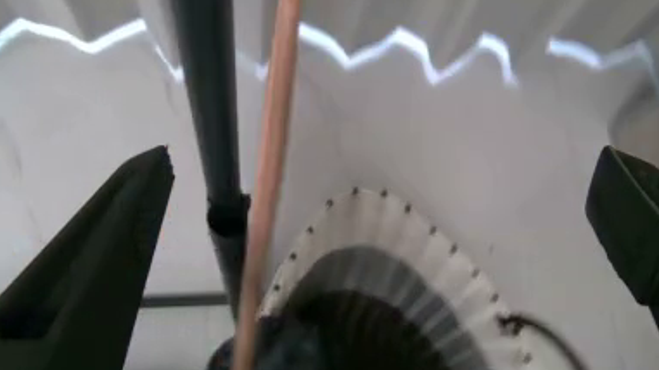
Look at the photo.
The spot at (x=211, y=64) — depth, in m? 0.195 m
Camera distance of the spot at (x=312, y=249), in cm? 68.4 cm
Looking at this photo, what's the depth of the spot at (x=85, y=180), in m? 1.085 m
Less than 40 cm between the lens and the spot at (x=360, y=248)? no
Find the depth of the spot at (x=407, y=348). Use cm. 94.9 cm
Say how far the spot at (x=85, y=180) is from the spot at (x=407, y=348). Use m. 0.685 m
